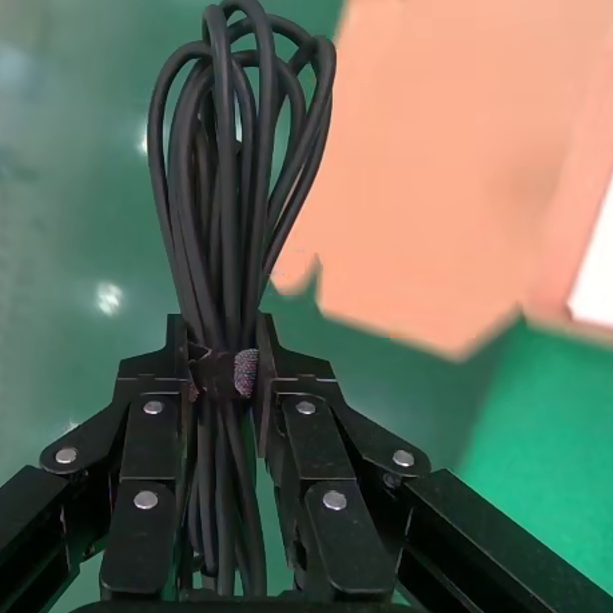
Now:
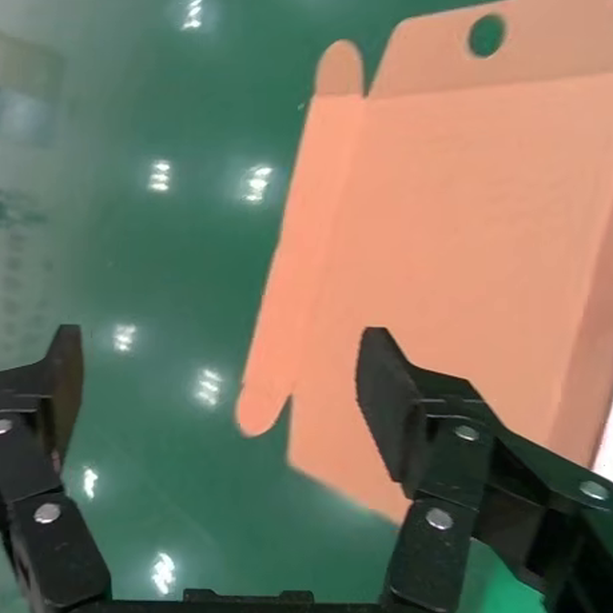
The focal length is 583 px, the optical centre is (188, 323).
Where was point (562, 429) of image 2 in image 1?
[558, 242]
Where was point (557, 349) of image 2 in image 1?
[557, 177]
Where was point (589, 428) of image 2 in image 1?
[578, 243]
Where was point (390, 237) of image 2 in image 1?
[417, 105]
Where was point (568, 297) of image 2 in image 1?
[568, 134]
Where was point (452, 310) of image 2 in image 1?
[469, 159]
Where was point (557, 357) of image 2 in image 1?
[556, 183]
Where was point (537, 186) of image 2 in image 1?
[547, 46]
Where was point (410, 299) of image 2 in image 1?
[433, 155]
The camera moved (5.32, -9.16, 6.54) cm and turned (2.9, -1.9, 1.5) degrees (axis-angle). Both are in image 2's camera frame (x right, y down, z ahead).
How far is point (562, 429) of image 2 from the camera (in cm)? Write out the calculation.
In image 1: (558, 242)
Lens distortion: small
Without the rotation = (558, 242) rotated by (-2.9, 1.9, -1.5) degrees = (581, 260)
Shift in y = 260 − 429 = -169 px
Pixels from centre = 260 − 323 = -63 px
Depth = (focal length × move down − pixels from centre × move ahead) / shift = (583 × (-9.16) − (-63) × 6.54) / (-169) = (-5340.28 − (-412.02)) / (-169) = -4928.26 / (-169) = 29.2 cm
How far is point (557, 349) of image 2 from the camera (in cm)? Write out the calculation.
In image 1: (557, 177)
Lens distortion: small
Without the rotation = (557, 177) rotated by (-2.9, 1.9, -1.5) degrees = (576, 195)
Shift in y = 195 − 349 = -154 px
Pixels from centre = 195 − 323 = -128 px
Depth = (focal length × move down − pixels from centre × move ahead) / shift = (583 × (-9.16) − (-128) × 6.54) / (-154) = (-5340.28 − (-837.12)) / (-154) = -4503.16 / (-154) = 29.2 cm
